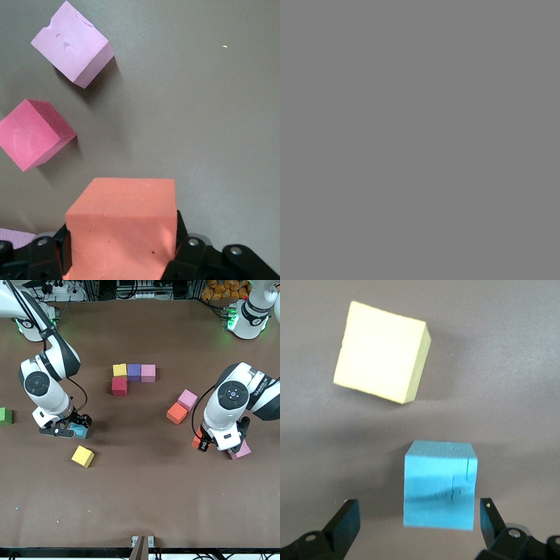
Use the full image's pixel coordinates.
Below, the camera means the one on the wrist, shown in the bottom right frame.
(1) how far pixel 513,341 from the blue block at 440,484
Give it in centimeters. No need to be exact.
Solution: Estimated: 15 centimeters.
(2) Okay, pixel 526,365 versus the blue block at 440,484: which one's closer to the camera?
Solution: Pretty sure it's the blue block at 440,484.
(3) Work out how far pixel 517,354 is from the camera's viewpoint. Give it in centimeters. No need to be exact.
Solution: That's 22 centimeters.
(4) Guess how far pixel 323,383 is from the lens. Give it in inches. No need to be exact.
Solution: 10 inches or so.
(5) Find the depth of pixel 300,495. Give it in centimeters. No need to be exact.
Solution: Maybe 26 centimeters.
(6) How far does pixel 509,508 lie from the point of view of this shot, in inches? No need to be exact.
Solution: It's 9 inches away.
